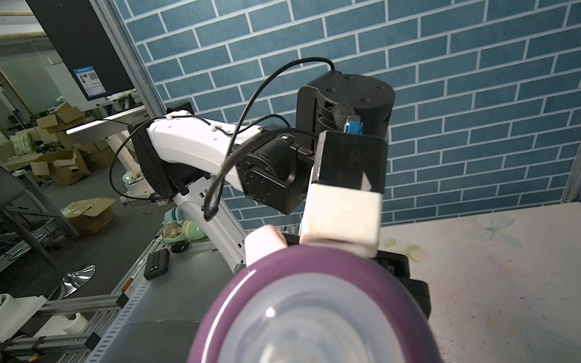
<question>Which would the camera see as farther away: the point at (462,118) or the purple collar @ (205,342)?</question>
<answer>The point at (462,118)</answer>
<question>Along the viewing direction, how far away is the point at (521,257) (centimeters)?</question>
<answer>~52.8 cm</answer>
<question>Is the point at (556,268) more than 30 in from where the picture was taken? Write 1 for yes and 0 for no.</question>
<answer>0</answer>
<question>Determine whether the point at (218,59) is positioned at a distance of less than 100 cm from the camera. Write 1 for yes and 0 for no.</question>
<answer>1</answer>
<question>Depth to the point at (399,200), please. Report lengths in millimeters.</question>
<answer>~731 mm</answer>
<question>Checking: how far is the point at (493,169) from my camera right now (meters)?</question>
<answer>~0.651 m</answer>
